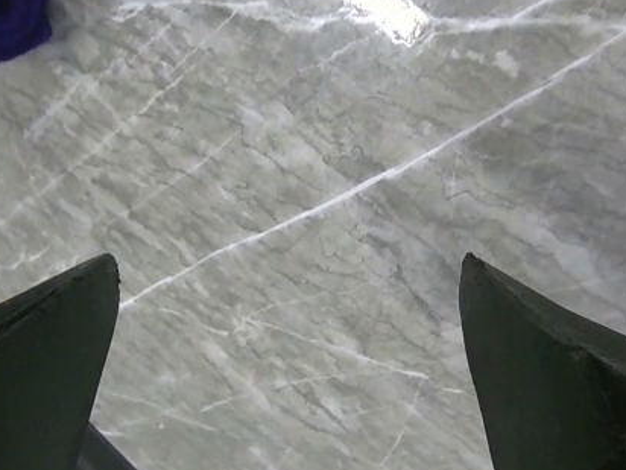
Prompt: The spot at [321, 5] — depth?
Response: roughly 19.8 centimetres

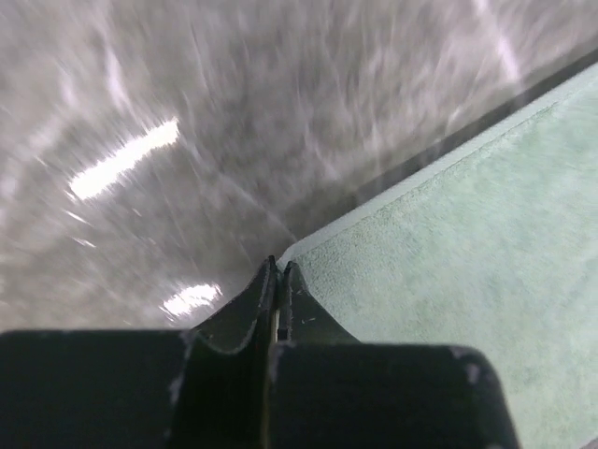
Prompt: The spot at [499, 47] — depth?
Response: roughly 15.5 centimetres

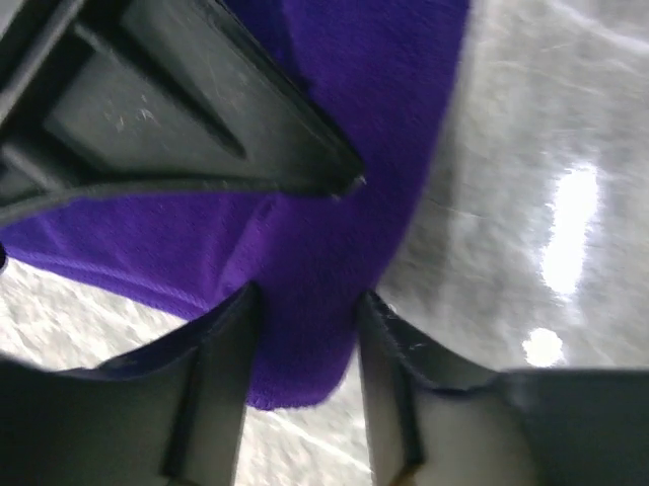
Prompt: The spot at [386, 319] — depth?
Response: roughly 10.7 centimetres

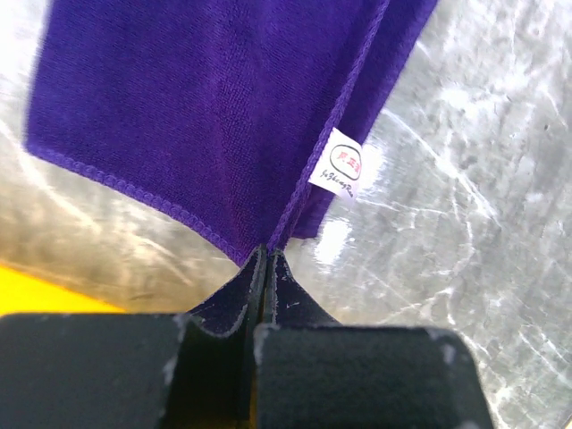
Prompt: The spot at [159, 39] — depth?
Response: roughly 15.1 centimetres

